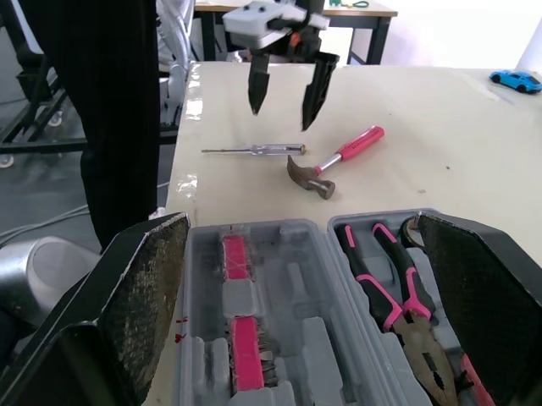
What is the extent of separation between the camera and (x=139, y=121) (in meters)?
0.877

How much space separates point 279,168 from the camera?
0.392 meters

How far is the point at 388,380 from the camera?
0.197 meters

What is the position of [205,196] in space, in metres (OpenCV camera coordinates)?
(-0.071, -0.010, 0.353)

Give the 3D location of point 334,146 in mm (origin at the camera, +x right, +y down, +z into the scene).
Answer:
(82, -78, 433)

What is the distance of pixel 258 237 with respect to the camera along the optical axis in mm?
294

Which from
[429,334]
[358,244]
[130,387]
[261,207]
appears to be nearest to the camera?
[130,387]

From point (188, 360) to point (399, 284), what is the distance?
0.165m

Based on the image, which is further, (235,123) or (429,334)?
(235,123)

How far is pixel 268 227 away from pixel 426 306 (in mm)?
139

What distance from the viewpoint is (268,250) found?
0.946 ft

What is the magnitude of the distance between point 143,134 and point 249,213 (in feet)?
2.277

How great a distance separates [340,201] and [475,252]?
0.280m

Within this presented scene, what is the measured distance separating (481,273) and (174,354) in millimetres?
207

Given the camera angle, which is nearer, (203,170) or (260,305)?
(260,305)

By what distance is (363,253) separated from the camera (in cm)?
28.1

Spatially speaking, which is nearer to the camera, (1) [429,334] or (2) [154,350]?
(2) [154,350]

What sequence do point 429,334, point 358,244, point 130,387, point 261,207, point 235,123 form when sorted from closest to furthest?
1. point 130,387
2. point 429,334
3. point 358,244
4. point 261,207
5. point 235,123

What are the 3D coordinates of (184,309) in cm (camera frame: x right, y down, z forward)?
(-6.2, 7.3, 23.1)

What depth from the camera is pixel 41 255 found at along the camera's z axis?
1.156ft

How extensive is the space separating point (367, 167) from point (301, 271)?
192 mm

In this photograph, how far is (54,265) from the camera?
35.8 cm

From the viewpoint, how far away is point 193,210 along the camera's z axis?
33.6cm
